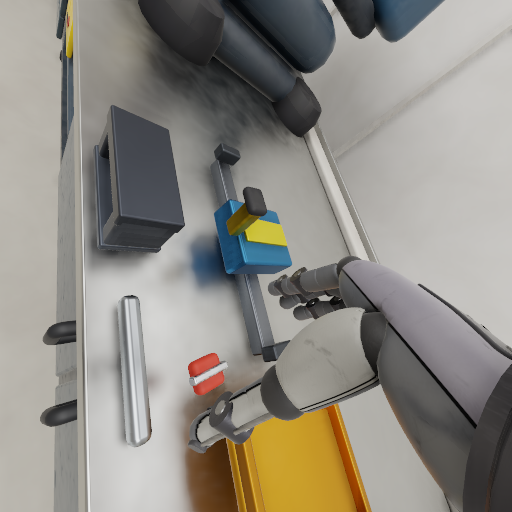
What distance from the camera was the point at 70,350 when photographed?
61.9 centimetres

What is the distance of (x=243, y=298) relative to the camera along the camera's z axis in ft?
1.235

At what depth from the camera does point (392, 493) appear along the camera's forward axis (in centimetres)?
45.3

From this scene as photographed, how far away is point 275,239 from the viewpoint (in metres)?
0.378

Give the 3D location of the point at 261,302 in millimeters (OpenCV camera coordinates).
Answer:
(9, 72, 377)

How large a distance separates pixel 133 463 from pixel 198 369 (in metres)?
0.105

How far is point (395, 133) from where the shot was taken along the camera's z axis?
1420 millimetres

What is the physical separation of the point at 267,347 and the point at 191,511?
6.86 inches

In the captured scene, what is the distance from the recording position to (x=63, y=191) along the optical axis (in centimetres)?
87.3

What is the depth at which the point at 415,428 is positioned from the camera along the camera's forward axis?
0.174 ft

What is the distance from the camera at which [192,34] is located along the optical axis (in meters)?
0.525

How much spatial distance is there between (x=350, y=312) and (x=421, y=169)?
159.2 cm

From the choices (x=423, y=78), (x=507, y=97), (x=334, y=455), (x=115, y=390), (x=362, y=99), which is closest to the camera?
(x=115, y=390)

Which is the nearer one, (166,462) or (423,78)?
(166,462)

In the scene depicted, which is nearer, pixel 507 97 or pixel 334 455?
pixel 334 455

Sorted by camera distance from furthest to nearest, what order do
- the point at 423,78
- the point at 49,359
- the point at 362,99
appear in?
the point at 362,99
the point at 423,78
the point at 49,359

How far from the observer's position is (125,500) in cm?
20.8

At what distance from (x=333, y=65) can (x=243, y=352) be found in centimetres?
211.6

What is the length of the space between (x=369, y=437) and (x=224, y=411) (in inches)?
20.89

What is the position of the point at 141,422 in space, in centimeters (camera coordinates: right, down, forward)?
(-10.4, 15.1, 21.9)

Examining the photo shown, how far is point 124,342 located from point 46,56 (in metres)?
1.910

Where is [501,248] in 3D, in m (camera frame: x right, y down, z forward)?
(1.100, -0.034, 1.087)
